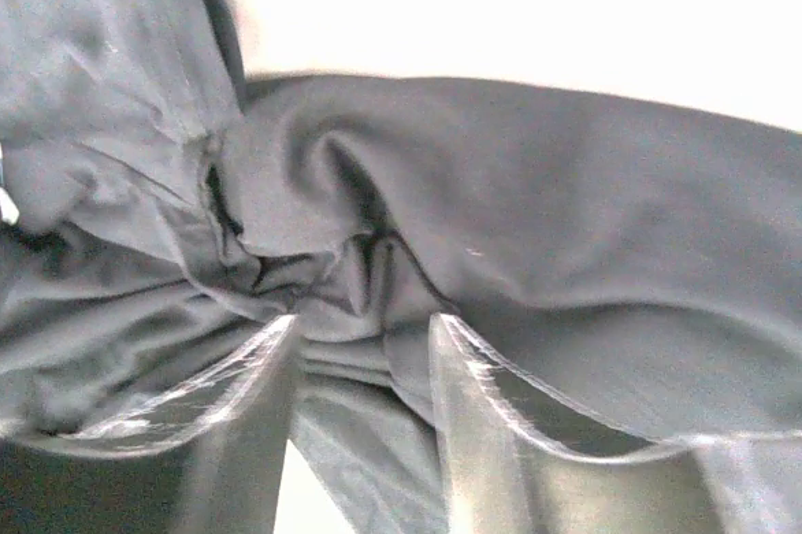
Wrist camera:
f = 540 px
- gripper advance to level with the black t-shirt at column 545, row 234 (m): 0.054
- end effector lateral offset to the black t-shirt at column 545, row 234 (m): right 0.066
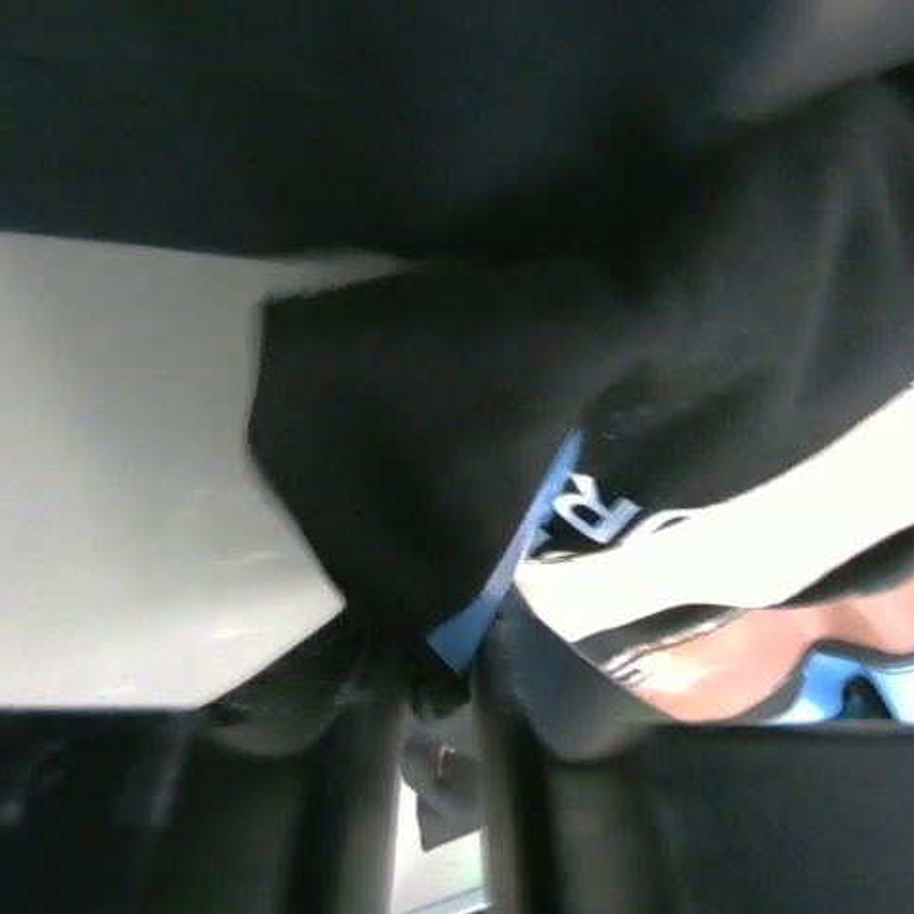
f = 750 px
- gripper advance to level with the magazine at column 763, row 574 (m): 0.006
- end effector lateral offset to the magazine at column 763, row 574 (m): right 0.071
